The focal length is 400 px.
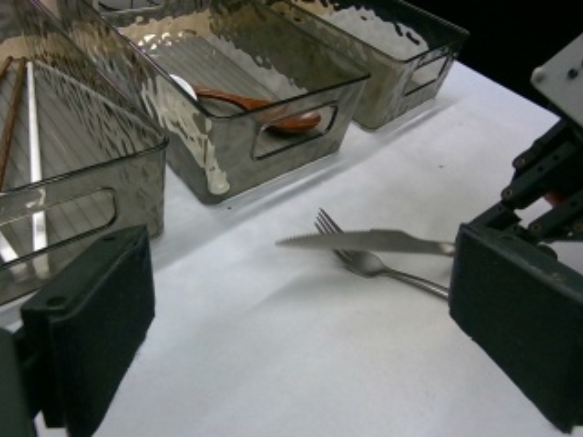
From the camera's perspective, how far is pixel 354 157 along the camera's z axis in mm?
371

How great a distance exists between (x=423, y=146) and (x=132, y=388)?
0.344 m

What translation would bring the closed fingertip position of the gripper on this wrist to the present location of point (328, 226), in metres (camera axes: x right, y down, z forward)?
(0.022, -0.002, 0.166)

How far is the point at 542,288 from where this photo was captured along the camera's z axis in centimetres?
7.2

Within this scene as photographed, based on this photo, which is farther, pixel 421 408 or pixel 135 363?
pixel 421 408

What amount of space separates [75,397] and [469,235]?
8.4 cm

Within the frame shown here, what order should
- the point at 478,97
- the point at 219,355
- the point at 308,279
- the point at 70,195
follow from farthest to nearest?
the point at 478,97
the point at 308,279
the point at 219,355
the point at 70,195

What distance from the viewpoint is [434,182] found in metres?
0.373

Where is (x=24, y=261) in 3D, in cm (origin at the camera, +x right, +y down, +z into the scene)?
(-13.6, 2.2, 19.3)

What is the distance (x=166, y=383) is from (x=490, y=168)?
0.365 metres

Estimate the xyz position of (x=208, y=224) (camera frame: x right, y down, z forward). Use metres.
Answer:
(-0.059, 0.005, 0.277)

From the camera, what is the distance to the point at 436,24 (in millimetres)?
460

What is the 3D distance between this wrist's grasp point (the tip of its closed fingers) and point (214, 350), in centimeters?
13.1

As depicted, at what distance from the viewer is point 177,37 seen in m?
0.454

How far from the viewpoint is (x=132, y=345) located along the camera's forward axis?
3.36 inches

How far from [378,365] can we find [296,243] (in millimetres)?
90

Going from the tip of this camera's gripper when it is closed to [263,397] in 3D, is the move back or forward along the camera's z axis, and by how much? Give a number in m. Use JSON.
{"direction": "forward", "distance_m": 0.093}

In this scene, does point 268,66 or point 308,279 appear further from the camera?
point 268,66

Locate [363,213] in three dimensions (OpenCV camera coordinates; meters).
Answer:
(0.057, -0.004, 0.321)

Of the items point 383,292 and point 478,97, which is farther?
point 478,97

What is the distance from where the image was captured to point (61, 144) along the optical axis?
0.294m

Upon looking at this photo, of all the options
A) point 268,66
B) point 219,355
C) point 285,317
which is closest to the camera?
point 219,355

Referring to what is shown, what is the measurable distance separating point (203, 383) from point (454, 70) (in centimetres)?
54.0

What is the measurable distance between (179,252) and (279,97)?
21.8cm

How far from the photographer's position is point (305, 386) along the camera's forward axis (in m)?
0.216

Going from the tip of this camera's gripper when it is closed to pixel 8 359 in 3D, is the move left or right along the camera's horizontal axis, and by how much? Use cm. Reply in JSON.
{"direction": "left", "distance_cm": 4.6}

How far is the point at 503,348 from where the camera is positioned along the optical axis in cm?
8.1
